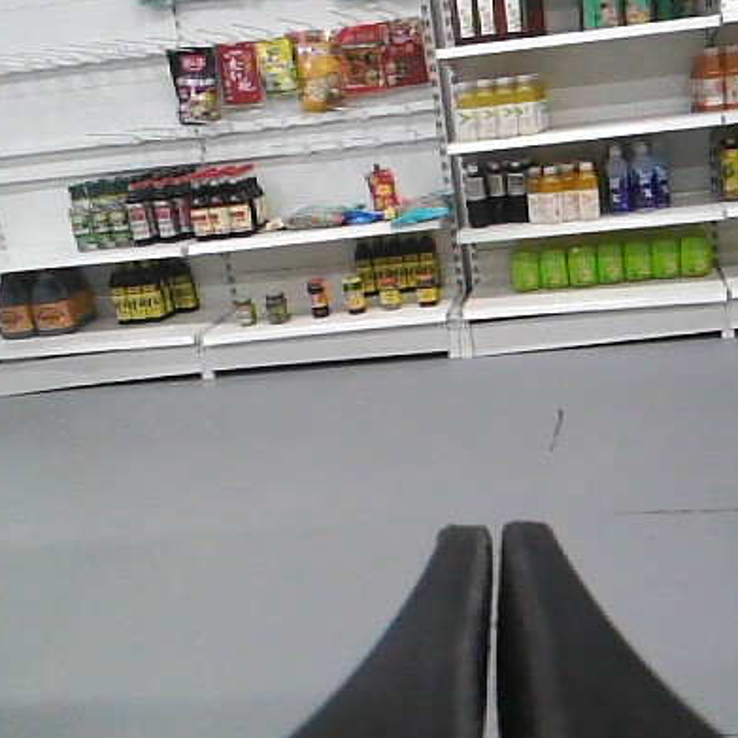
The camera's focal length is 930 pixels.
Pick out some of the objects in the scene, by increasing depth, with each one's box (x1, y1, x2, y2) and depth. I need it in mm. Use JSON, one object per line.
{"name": "white shelf", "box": [447, 113, 721, 157], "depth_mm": 2960}
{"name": "white shelf", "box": [457, 200, 725, 245], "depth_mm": 3006}
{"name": "white shelf", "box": [185, 219, 445, 257], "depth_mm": 3157}
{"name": "white shelf", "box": [202, 294, 451, 349], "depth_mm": 3219}
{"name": "red snack bag", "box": [332, 23, 387, 94], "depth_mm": 3229}
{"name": "red snack bag", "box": [383, 19, 428, 89], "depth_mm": 3230}
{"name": "white shelf", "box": [462, 272, 729, 323], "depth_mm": 3250}
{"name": "red snack bag", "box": [215, 42, 262, 106], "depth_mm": 3280}

